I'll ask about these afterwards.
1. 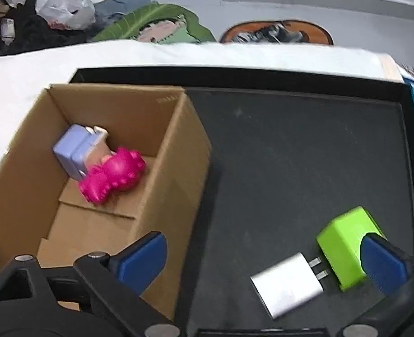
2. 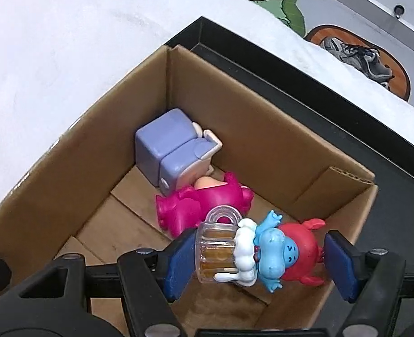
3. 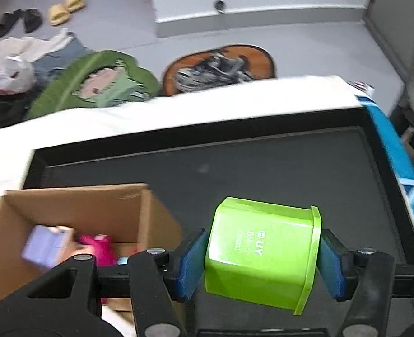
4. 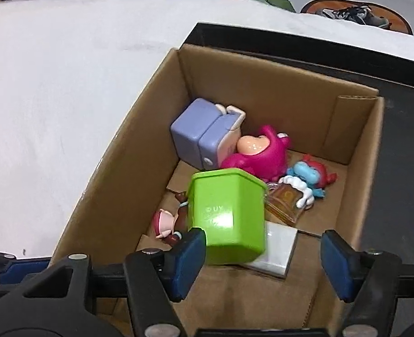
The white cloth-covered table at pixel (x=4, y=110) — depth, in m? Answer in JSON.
{"answer_m": 0.379}
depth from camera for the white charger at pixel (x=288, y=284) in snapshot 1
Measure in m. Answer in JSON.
{"answer_m": 0.254}
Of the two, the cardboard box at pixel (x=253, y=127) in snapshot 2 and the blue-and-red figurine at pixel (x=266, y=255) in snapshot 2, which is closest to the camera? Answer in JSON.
{"answer": "blue-and-red figurine"}
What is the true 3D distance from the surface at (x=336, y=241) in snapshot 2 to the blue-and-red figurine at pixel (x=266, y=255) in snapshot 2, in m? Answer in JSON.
{"answer_m": 0.028}
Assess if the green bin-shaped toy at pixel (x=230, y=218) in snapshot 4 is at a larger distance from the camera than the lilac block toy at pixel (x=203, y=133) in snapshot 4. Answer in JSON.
{"answer": false}
